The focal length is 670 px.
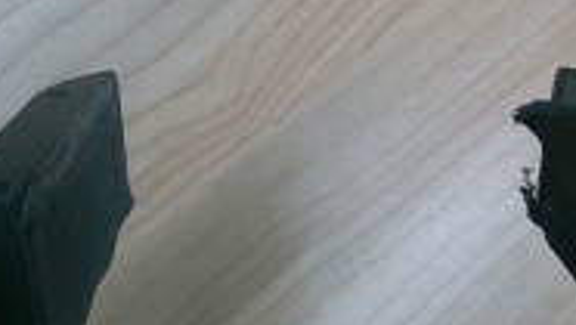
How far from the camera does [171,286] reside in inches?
5.85

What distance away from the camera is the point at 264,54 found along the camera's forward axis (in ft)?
0.534

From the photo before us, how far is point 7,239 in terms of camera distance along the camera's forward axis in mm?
72

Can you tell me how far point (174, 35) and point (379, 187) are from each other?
0.061m

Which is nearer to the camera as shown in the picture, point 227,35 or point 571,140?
point 571,140

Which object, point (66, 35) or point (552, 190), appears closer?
point (552, 190)

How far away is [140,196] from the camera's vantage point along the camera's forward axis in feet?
0.493

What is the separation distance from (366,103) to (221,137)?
0.037 metres

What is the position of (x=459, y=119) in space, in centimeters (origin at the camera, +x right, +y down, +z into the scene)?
(4.4, -1.1, 17.2)

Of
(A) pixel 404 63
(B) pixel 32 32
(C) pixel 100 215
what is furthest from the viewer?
(A) pixel 404 63

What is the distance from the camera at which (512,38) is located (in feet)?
0.590

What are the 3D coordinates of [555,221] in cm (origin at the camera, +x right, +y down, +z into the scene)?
(4.2, 0.9, 10.5)

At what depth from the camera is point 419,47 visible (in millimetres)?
173

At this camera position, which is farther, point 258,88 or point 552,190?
point 258,88

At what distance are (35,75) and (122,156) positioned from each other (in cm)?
5.8

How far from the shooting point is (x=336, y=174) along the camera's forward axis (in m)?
0.162

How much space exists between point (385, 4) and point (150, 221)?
0.265ft

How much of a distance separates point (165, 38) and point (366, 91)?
5.1cm

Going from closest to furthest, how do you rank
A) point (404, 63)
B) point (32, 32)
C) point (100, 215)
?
point (100, 215) < point (32, 32) < point (404, 63)

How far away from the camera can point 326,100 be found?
164 mm

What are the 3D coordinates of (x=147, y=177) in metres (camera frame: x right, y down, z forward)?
(-0.031, 0.003, 0.151)

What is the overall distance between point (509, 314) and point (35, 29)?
13.1cm

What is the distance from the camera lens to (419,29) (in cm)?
17.4
